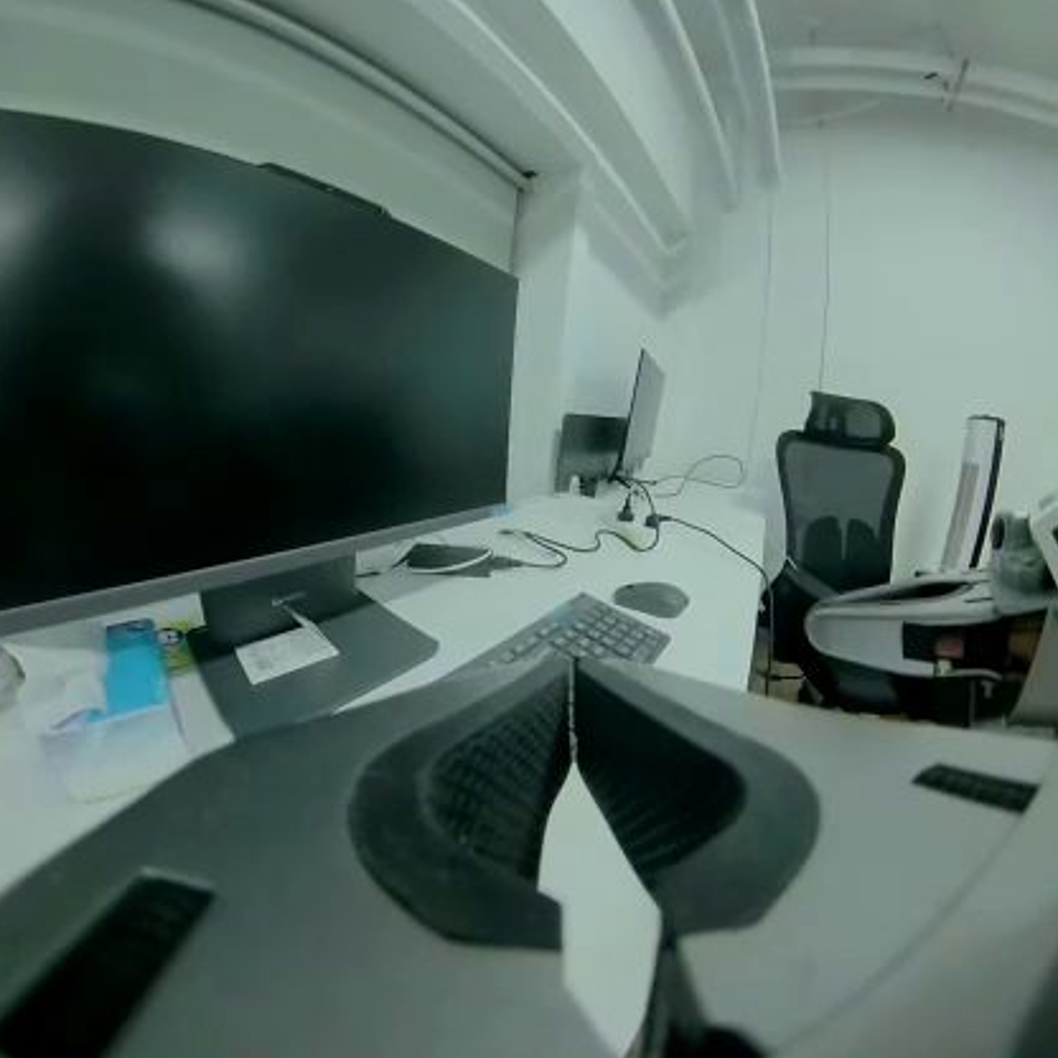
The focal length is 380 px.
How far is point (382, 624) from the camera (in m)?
0.393
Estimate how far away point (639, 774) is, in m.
0.075
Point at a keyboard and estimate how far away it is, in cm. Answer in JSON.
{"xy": [581, 634], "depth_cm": 41.1}
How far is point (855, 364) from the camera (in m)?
1.634
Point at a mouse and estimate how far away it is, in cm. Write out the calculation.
Position in the image: (652, 596)
Edge pixels: (617, 589), (686, 606)
Apparent size = √((686 − 617)² + (606 − 589)²) = 71 px
Real size ≈ 10.2 cm
Depth = focal length × real size ÷ apparent size = 380 × 10.2 ÷ 71 = 54.6 cm
